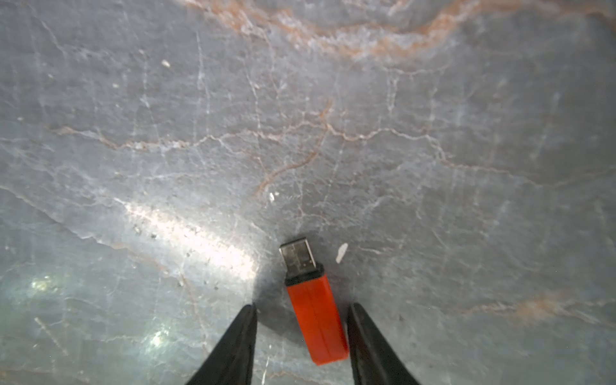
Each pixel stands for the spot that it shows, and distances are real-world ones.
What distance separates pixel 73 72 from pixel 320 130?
99 millimetres

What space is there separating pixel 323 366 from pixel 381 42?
0.427 ft

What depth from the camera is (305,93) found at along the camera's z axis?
0.264ft

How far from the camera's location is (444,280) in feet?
0.297

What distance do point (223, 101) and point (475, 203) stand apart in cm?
10.5

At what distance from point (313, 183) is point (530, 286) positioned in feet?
0.322

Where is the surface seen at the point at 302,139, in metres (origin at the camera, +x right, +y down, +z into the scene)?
(0.000, -0.019, 0.084)

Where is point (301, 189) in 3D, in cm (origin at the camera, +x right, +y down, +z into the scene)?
(0.0, -0.1, 8.7)

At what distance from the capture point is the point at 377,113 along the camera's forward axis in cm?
8.0

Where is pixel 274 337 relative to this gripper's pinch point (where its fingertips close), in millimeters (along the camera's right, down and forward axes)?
(-13, 13, 6)

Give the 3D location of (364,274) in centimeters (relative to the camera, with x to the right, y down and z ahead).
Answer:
(2.7, 3.3, 9.2)

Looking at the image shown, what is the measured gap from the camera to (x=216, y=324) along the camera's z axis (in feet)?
0.333

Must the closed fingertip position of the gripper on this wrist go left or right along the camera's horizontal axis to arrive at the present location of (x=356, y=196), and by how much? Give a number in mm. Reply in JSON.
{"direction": "right", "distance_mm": 21}

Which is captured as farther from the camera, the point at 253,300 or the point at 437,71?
the point at 253,300

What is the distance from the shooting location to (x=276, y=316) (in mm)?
99

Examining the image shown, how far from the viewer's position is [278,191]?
3.46 inches

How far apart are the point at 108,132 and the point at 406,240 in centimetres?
12.9

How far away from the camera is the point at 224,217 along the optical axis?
3.60 inches

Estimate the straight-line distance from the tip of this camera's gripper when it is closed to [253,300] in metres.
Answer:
0.023

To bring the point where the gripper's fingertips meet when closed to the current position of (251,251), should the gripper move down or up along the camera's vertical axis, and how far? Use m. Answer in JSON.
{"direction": "up", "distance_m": 0.026}

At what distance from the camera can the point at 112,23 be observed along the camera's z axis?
8.0cm

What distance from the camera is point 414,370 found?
0.325 ft

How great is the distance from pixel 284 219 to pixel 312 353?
0.054 metres
